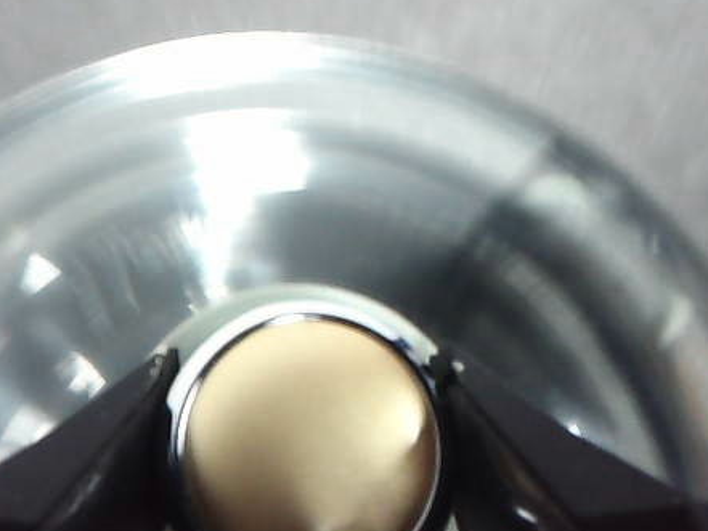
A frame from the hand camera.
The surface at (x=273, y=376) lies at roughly 11cm from the camera.
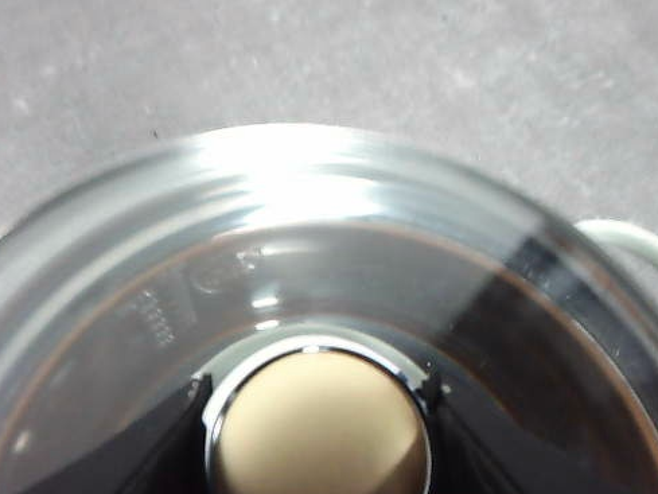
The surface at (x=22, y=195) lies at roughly 36cm from the camera.
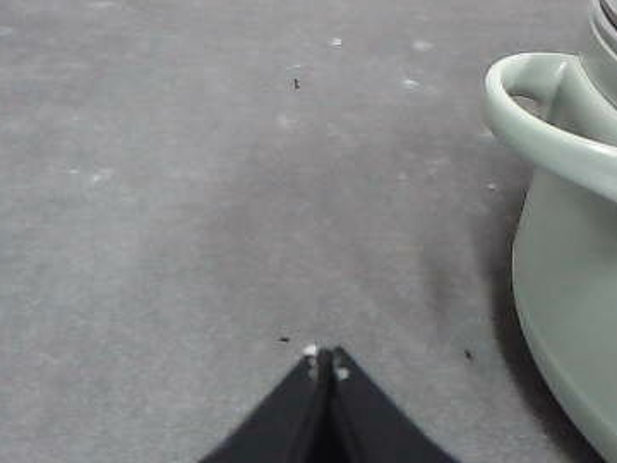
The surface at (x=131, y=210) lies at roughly 38cm from the camera.
